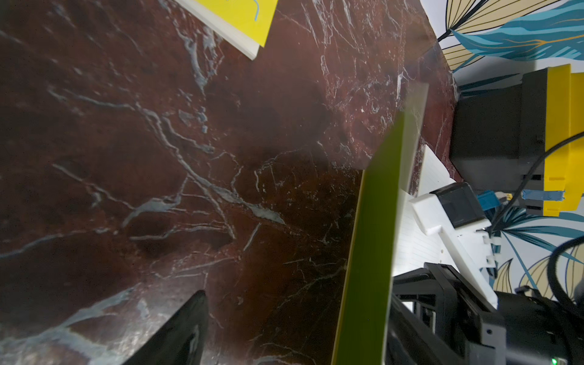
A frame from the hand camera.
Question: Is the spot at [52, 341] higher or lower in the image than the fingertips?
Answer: Lower.

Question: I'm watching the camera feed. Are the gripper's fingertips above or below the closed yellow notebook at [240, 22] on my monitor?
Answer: Below.

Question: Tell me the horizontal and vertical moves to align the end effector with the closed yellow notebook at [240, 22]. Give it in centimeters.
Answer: 3.1cm left, 11.3cm up.

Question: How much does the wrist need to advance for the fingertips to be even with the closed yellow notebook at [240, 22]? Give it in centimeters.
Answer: 9.1cm.

